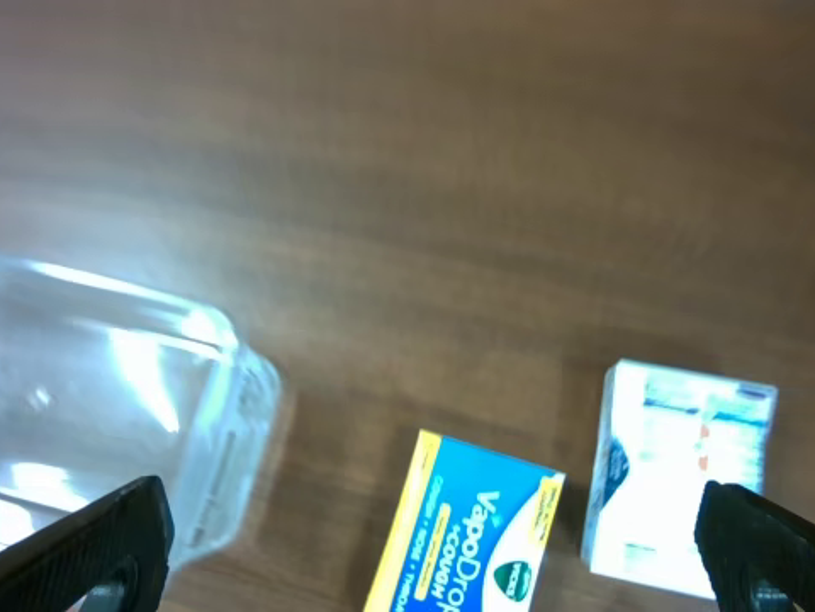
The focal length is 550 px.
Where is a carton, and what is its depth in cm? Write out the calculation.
Location: (462, 536)
Edge pixels: (392, 519), (540, 564)
Size in the image = √((540 - 392)² + (564 - 519)²) = 155 px
Physical size ≈ 7.8 cm
Depth = focal length × physical size / size in the image = 550 × 7.8 / 155 = 27.7 cm
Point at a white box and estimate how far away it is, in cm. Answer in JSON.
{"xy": [674, 468], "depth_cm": 27.2}
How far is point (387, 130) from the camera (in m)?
0.385
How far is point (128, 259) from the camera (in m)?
0.363
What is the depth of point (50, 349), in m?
0.347
